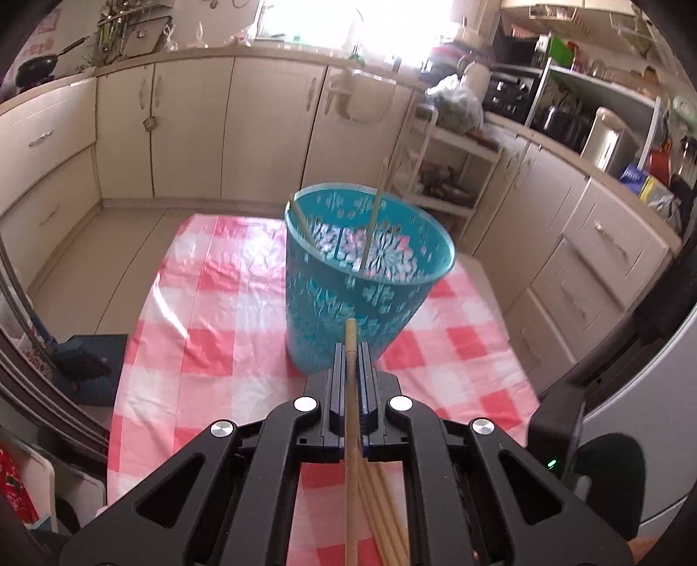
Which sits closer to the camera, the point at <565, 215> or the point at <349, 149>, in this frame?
point at <565, 215>
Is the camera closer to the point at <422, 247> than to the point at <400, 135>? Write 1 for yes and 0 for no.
1
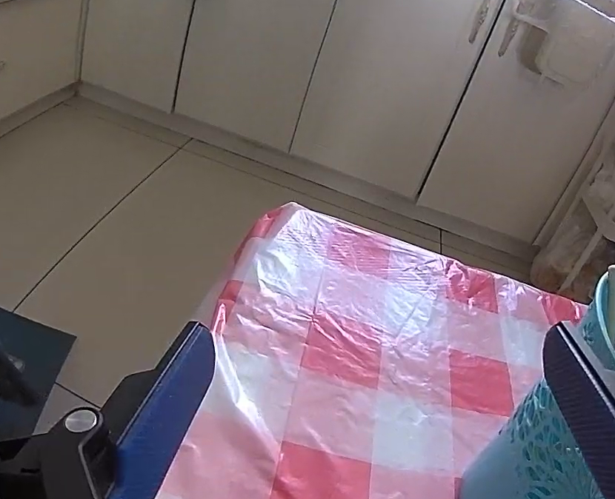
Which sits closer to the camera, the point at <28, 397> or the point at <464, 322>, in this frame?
point at <464, 322>
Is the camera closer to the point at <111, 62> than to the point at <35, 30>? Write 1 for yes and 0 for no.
0
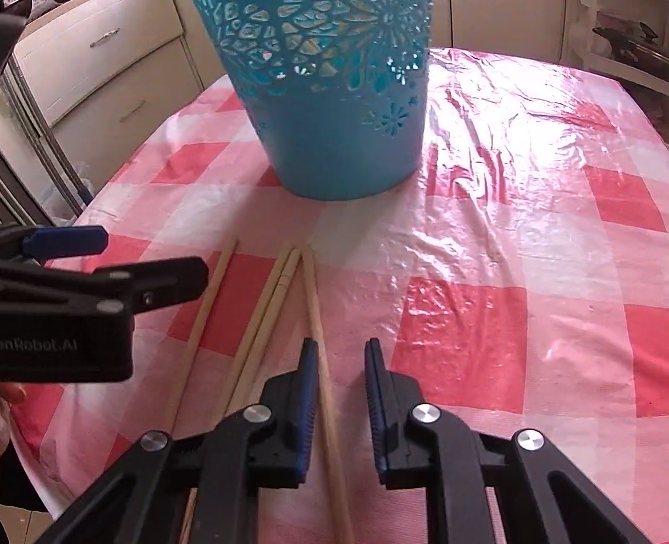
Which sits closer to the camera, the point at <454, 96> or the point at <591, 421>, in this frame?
point at <591, 421>
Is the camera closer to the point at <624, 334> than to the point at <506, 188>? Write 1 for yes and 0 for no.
1
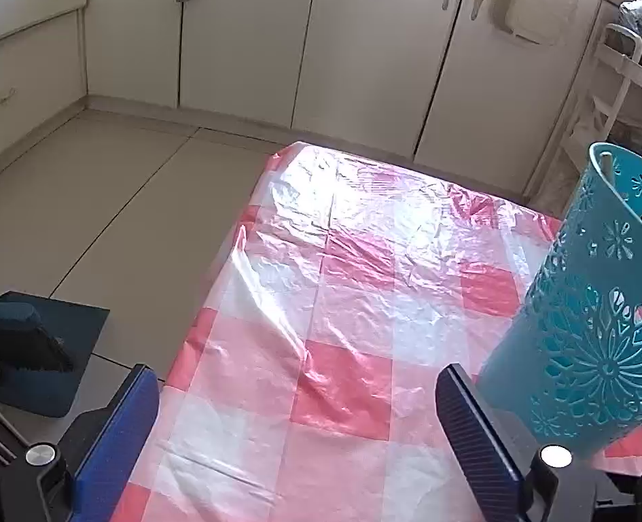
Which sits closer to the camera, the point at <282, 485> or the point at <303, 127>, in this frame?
point at <282, 485>
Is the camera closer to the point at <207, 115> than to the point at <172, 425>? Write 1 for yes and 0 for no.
0
